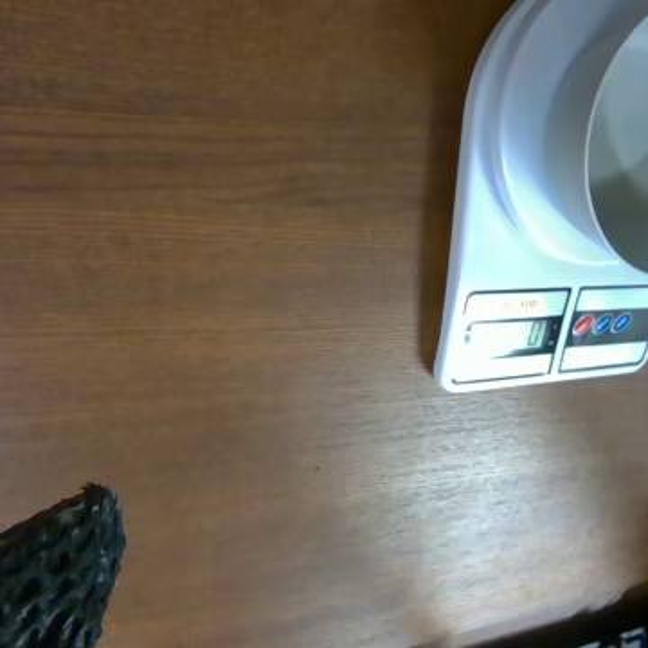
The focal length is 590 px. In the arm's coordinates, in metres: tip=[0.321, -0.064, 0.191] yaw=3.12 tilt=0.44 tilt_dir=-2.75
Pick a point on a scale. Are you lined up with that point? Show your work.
Scale: pixel (553, 308)
Spot straight below the gripper: (233, 282)
Gap right in the picture ≈ 0.172 m
Gap up in the picture ≈ -0.023 m
Picture right, in the arm's axes = (cos(yaw), sin(yaw)) = (cos(3.12), sin(3.12)) = (-1.000, 0.022)
Picture up, in the arm's axes = (-sin(yaw), cos(yaw)) = (-0.022, -1.000)
Move = gap right * picture right + gap up * picture up = 0.172 * (-1.000, 0.022) + (-0.023) * (-0.022, -1.000) = (-0.171, 0.027) m
Goal = tip + move = (0.321, -0.064) + (-0.171, 0.027) = (0.150, -0.037) m
Distance to move = sqrt((-0.171)^2 + 0.027^2) = 0.173 m
Lined up (within 0.02 m)? 0.173 >= 0.02, so no
